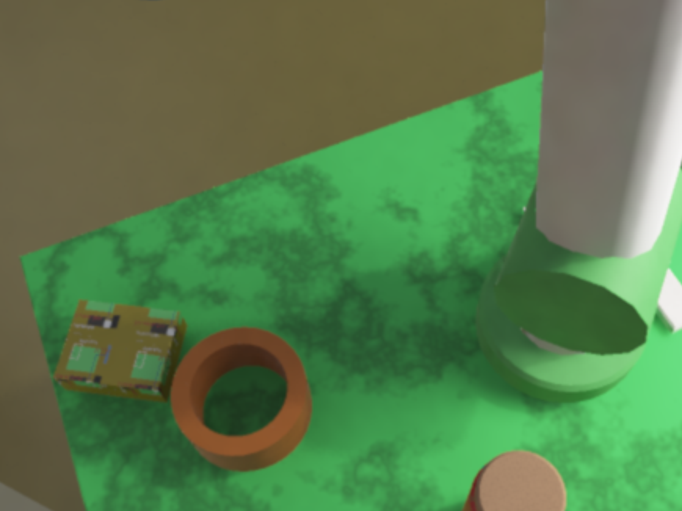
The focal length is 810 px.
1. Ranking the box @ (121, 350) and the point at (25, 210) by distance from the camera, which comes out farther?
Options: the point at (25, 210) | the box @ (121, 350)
the point at (25, 210)
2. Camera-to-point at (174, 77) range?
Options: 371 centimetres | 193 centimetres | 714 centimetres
193 centimetres
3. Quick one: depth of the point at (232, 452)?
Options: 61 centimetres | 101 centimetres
61 centimetres
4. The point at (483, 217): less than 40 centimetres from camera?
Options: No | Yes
No
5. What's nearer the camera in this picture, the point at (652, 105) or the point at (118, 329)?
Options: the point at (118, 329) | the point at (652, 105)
the point at (652, 105)
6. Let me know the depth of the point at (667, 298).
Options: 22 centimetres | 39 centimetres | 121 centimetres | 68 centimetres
68 centimetres
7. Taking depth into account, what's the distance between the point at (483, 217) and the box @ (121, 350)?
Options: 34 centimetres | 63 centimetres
34 centimetres
